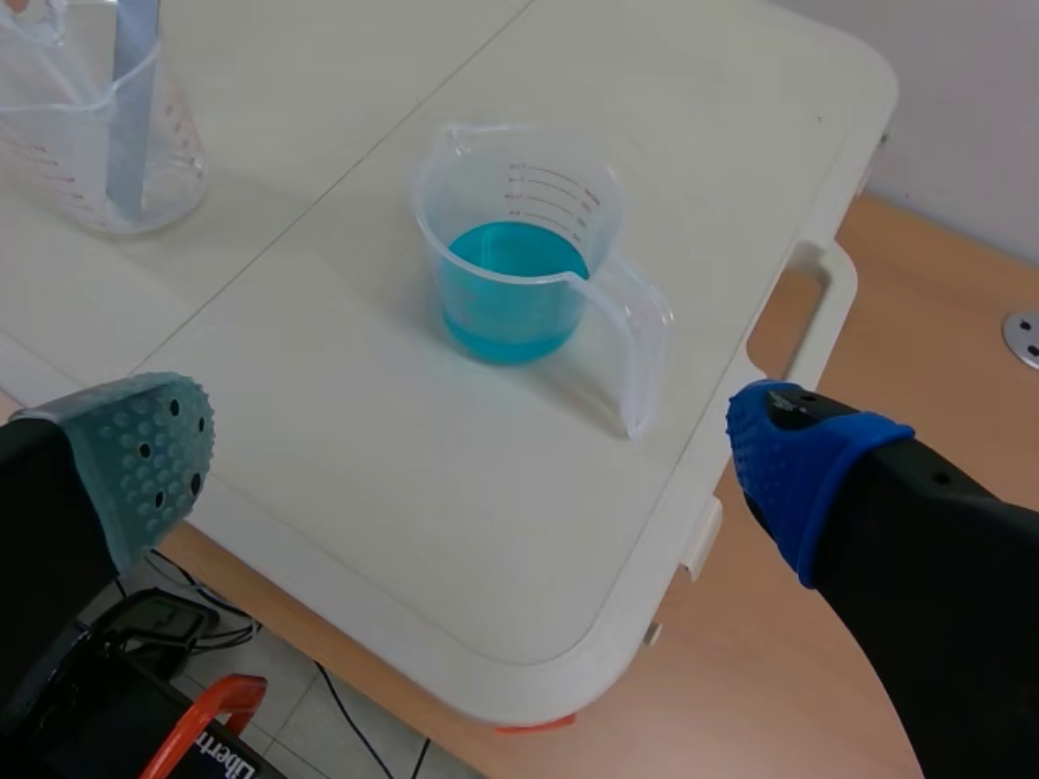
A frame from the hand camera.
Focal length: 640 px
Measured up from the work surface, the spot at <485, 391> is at 0.0 cm.
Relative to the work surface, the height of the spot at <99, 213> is 2.6 cm.
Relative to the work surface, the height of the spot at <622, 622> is 0.0 cm.
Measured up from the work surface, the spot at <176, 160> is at 3.5 cm.
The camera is 30.0 cm above the work surface.
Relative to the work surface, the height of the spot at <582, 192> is 6.7 cm.
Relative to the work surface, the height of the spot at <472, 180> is 6.1 cm.
